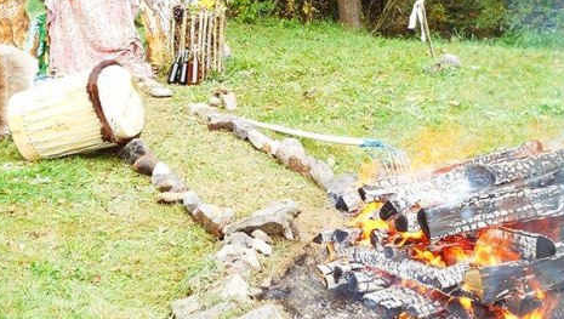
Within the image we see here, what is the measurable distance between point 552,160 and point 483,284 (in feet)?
4.40

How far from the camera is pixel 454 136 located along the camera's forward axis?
7346 mm

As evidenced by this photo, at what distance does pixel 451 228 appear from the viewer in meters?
4.01

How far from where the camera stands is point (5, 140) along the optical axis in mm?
7018

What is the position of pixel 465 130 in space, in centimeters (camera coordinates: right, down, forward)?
(172, -28, 752)

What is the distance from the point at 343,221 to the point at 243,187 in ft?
3.09

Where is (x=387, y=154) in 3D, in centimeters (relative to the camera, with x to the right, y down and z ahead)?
(84, -4, 635)

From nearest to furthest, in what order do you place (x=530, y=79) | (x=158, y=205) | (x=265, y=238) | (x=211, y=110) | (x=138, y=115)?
(x=265, y=238) < (x=158, y=205) < (x=138, y=115) < (x=211, y=110) < (x=530, y=79)

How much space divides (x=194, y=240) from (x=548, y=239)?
2.19 m

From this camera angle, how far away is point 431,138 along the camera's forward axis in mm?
7217

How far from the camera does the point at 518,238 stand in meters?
3.92

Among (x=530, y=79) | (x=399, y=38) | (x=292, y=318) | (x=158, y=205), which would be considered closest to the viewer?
(x=292, y=318)

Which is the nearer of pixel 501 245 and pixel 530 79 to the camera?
pixel 501 245

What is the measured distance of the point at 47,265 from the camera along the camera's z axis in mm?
4583

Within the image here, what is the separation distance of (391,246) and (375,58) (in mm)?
7218

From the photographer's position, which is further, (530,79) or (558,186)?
(530,79)

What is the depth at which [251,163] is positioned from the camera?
21.6 ft

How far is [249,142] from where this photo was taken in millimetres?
7117

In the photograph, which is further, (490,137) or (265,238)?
(490,137)

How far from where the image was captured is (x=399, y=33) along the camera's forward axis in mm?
16188

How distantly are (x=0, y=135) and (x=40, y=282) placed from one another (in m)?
3.07

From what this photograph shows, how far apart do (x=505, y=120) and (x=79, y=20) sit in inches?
213

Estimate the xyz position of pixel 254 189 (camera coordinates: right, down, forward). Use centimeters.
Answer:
(-21, 23, 597)
